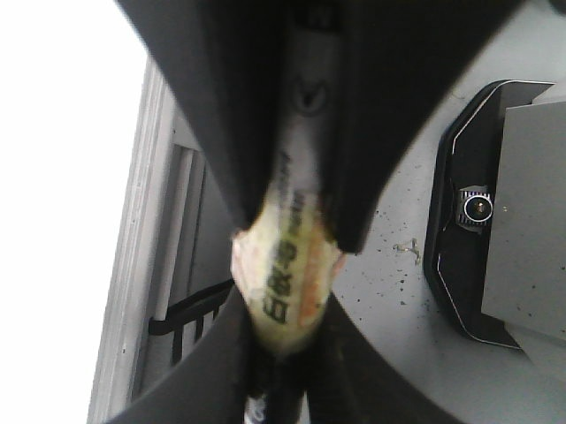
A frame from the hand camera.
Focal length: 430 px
The depth of the surface at (x=339, y=56) is 2.6 inches.
distance from the surface at (x=67, y=224) to the surface at (x=288, y=14) is roughly 7.3 inches
Seen from the camera, the surface at (x=67, y=224) lies at a depth of 8.3 inches.
Between the surface at (x=190, y=392) and the surface at (x=74, y=149), the greater distance from the camera belongs to the surface at (x=74, y=149).
The 3D distance between the surface at (x=83, y=330) and the surface at (x=190, y=392) comes to 7.1 inches.
The surface at (x=339, y=56) lies at a distance from the surface at (x=404, y=281) of about 38.9 inches.
Seen from the camera, the surface at (x=83, y=330) lies at a depth of 8.8 inches.
